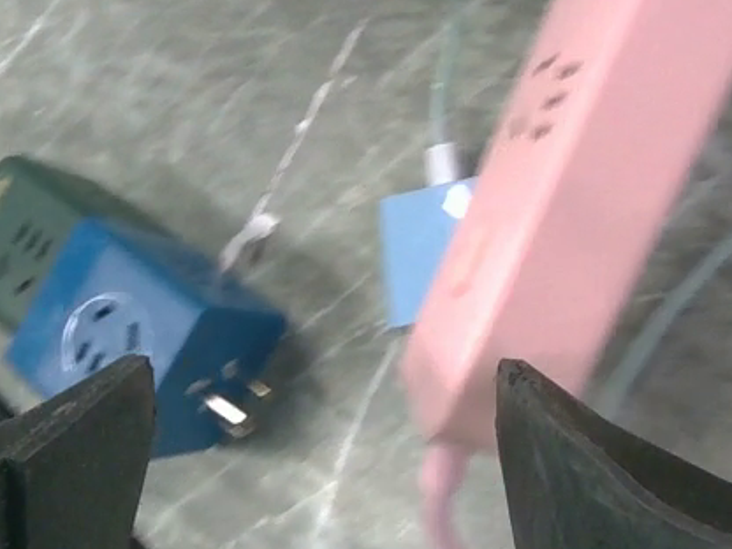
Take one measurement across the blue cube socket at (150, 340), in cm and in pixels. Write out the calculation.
Actual span ~ 8.2 cm
Edge pixels: (42, 281), (250, 395)
Span in pixels = sqrt((250 - 42)**2 + (395 - 281)**2) = 237 px
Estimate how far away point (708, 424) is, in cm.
21.2
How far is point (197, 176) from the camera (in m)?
0.318
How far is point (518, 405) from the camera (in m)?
0.126
